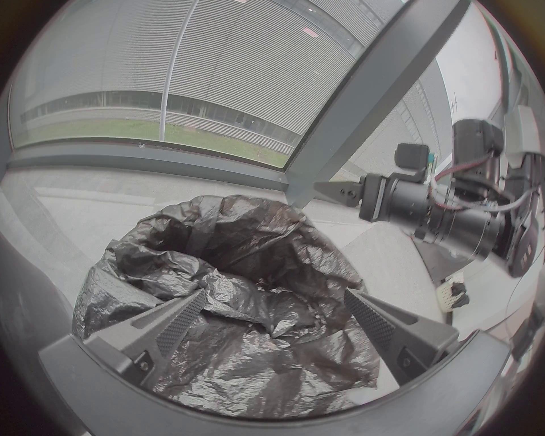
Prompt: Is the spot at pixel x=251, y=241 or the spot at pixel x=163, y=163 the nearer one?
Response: It looks like the spot at pixel x=251, y=241 is nearer.

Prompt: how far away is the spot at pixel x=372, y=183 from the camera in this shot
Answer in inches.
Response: The camera is 5.1 inches from the spot at pixel x=372, y=183.

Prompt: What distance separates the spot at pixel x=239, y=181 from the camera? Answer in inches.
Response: Around 18.7 inches.

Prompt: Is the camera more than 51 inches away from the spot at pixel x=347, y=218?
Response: No

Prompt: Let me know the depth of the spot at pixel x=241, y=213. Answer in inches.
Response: Looks like 4.6 inches.

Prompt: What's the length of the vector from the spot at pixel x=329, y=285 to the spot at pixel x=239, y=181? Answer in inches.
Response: Roughly 16.6 inches in a straight line.

